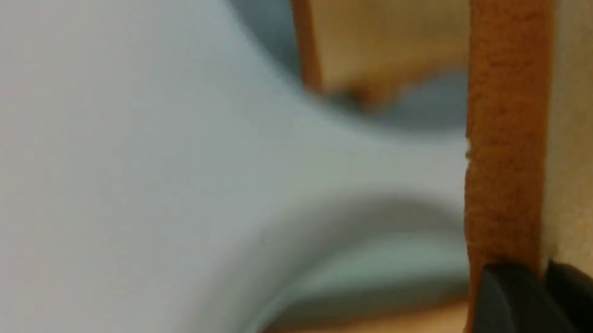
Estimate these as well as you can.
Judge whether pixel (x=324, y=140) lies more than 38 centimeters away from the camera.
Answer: no
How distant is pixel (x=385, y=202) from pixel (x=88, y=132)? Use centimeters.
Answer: 12.3
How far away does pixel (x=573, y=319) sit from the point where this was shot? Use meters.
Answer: 0.091
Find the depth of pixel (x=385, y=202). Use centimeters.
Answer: 23.9
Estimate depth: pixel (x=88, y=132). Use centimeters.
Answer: 18.8
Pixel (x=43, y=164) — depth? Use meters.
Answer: 0.182
